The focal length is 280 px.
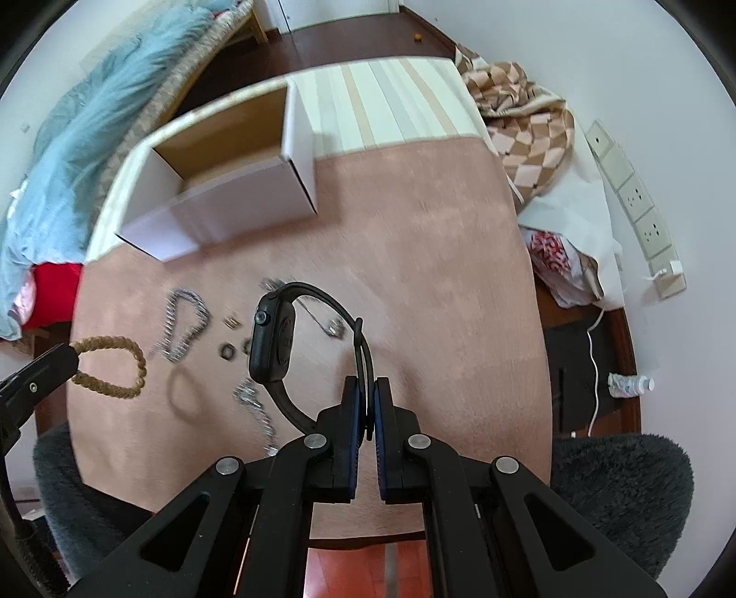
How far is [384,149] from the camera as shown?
237 millimetres

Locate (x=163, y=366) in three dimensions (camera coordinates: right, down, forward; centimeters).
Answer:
(-18.6, 5.0, 21.0)

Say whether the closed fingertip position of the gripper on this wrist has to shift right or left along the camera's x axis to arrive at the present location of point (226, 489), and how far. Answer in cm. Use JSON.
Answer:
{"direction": "left", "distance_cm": 3.7}

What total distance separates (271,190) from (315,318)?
100 millimetres

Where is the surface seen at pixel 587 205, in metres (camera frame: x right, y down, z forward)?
(0.499, -0.242, 0.460)

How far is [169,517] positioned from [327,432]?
0.185 feet

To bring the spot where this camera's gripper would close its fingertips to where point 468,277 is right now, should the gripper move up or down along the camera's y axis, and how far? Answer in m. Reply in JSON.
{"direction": "up", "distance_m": 0.062}

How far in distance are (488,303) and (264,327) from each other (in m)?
0.153

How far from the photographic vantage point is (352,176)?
0.233m

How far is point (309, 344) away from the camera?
199 mm

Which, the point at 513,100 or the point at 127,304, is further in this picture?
the point at 513,100

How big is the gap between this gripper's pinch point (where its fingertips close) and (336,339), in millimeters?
73

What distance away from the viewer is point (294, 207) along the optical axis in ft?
0.693

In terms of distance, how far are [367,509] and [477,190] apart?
0.871 feet

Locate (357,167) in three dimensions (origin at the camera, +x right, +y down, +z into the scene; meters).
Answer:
(-0.008, -0.132, 0.235)

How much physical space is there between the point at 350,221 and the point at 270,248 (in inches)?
2.75

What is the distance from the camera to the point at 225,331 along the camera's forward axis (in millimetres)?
210

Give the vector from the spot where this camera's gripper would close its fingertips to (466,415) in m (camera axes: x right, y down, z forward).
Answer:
(0.067, 0.032, 0.044)

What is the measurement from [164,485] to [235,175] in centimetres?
27.9

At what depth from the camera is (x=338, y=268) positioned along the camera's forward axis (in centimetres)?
21.1

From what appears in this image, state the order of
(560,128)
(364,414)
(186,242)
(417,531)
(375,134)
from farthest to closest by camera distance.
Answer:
(560,128), (375,134), (186,242), (417,531), (364,414)

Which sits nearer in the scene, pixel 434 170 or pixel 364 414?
pixel 364 414

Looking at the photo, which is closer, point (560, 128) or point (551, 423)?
point (551, 423)

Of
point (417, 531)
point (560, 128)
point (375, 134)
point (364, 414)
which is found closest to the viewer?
point (364, 414)

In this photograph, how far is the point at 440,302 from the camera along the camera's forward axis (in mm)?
195

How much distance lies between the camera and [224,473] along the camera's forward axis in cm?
6.1

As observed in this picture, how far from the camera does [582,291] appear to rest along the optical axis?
19.86 inches
